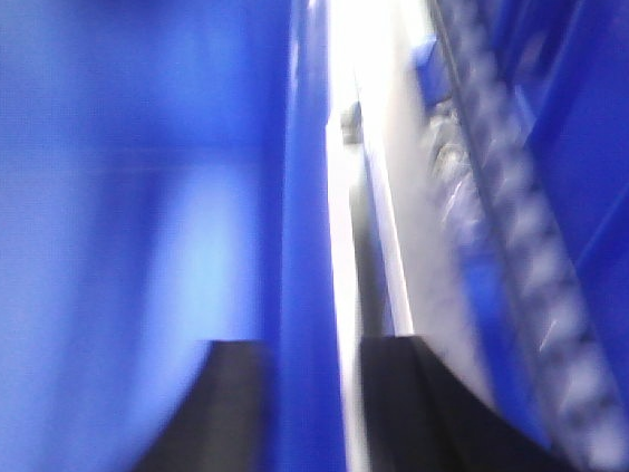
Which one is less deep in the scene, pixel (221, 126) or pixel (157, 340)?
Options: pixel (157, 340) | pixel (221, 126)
pixel (157, 340)

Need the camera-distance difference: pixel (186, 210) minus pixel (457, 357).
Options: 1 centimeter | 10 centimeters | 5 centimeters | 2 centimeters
5 centimeters

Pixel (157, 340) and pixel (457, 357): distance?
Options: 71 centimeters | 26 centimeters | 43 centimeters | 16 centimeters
16 centimeters

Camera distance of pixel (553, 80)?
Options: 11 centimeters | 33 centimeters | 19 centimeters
33 centimeters

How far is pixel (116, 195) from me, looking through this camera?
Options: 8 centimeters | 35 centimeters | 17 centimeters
35 centimeters

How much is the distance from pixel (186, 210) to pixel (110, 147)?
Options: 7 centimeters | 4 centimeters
7 centimeters

